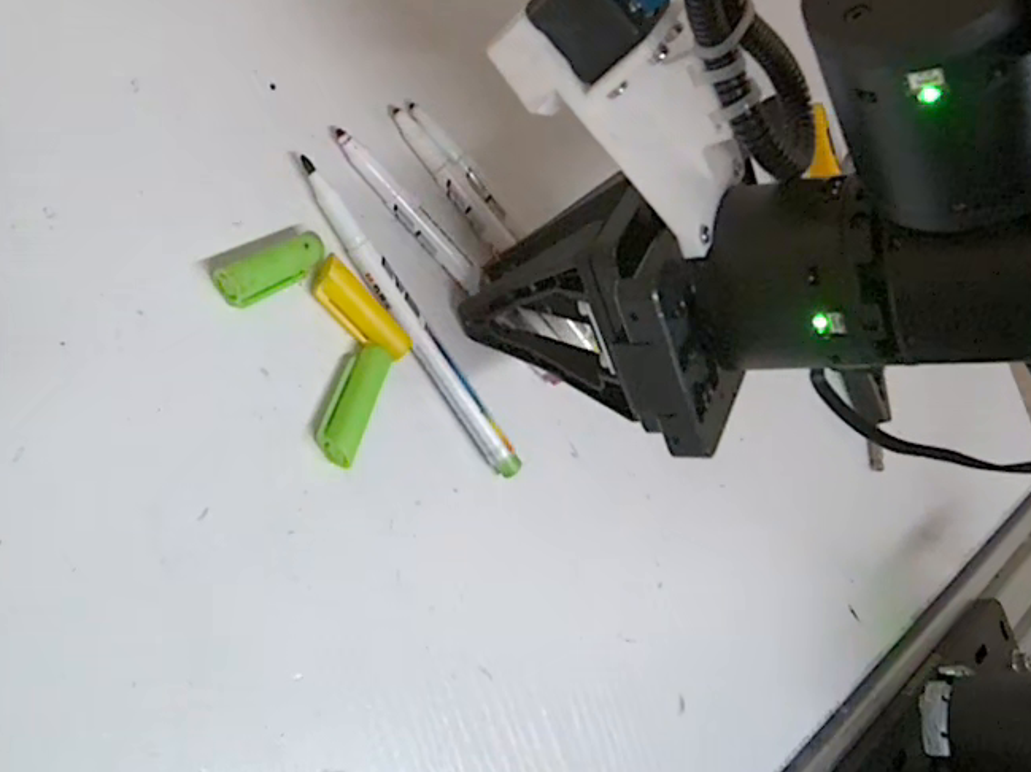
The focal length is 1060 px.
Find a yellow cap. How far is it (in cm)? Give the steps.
Pixel: (337, 283)
Endpoints: (319, 268), (402, 356)
Size in pixels = sqrt((402 - 319)^2 + (356 - 268)^2) = 121 px
Physical size ≈ 4.2 cm
Depth = focal length * physical size / size in pixels = 1060 * 4.2 / 121 = 36.8 cm
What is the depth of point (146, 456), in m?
0.317
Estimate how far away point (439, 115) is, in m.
0.437
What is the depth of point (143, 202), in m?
0.340
